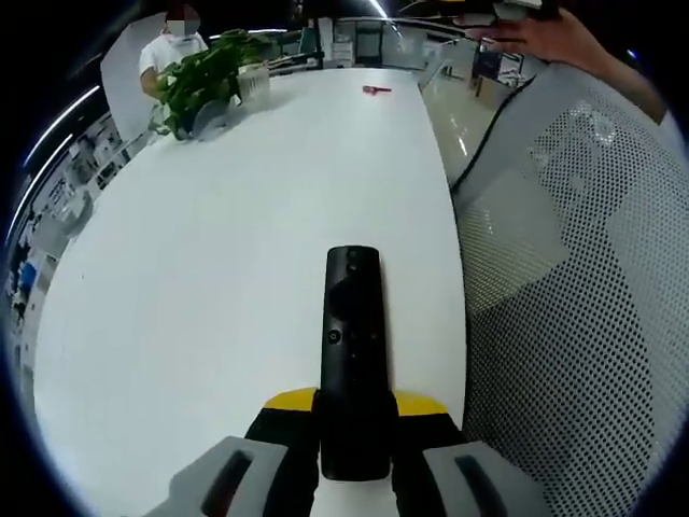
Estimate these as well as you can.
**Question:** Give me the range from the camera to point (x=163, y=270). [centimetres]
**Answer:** about 17.5 centimetres

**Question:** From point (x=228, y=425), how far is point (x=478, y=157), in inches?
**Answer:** about 12.7 inches

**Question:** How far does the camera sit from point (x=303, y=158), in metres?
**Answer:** about 0.264 metres

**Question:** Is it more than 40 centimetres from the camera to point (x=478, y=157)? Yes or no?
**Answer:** no

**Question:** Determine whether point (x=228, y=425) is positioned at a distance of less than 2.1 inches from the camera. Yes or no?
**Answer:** no

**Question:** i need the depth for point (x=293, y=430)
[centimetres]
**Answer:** about 6.8 centimetres

